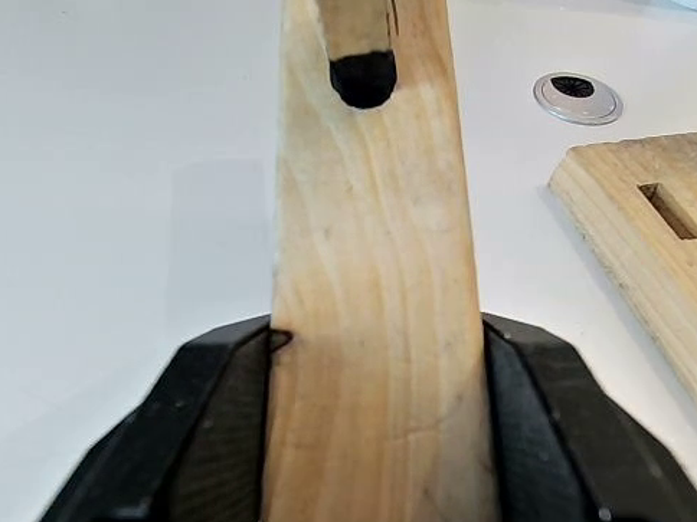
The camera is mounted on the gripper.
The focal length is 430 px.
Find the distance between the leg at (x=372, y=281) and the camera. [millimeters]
89 mm
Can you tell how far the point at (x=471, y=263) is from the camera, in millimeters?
90 mm
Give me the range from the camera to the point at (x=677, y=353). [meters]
0.167 m
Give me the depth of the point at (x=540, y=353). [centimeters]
7.0 cm
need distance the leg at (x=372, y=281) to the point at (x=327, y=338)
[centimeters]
1.5 cm
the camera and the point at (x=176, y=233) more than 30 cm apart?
no
